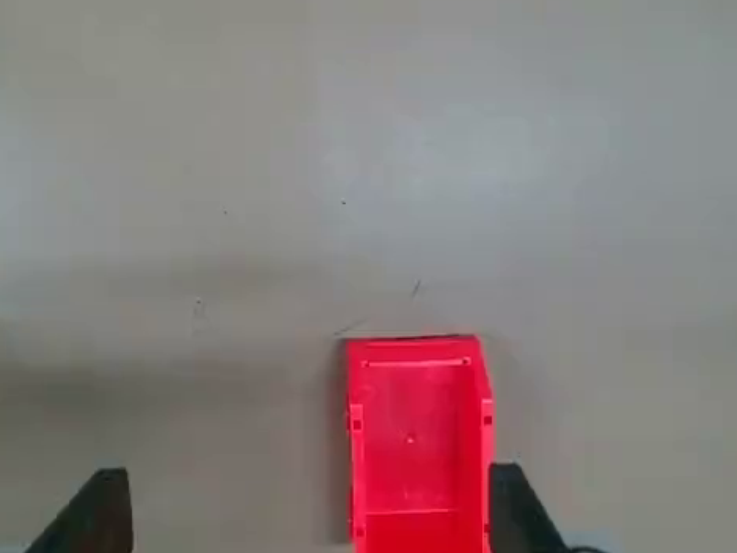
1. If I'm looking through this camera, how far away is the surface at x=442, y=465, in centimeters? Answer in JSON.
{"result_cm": 55.0}
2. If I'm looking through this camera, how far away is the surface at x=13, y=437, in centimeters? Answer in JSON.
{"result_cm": 54.0}
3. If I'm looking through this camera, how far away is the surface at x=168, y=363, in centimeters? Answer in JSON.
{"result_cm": 53.9}
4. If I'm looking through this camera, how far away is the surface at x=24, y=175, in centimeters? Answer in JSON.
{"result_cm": 51.6}
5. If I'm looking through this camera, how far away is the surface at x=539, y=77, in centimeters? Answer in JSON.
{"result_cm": 52.5}
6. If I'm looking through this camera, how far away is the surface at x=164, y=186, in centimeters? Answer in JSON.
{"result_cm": 52.2}
